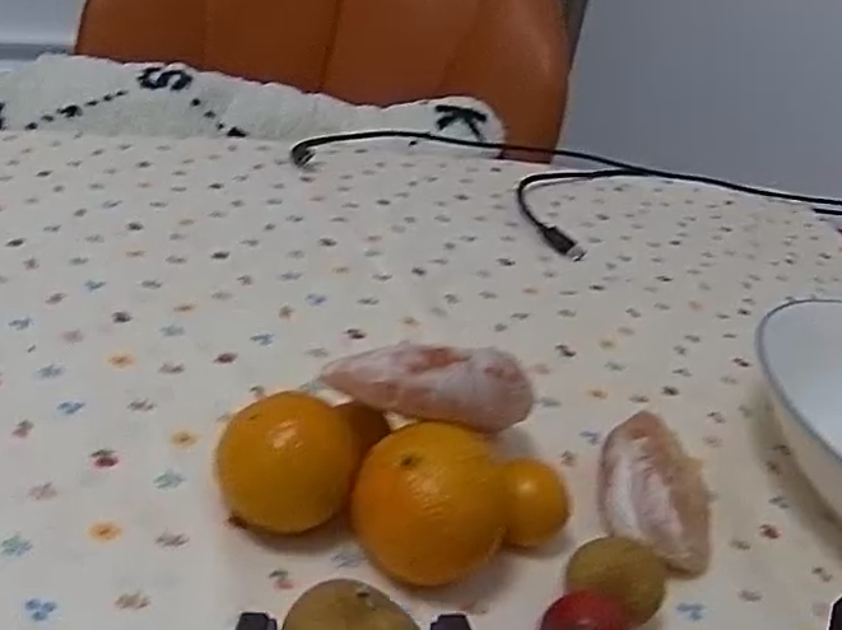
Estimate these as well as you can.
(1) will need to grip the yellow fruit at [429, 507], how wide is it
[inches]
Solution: 1.6
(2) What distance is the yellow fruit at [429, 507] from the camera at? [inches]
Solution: 9.1
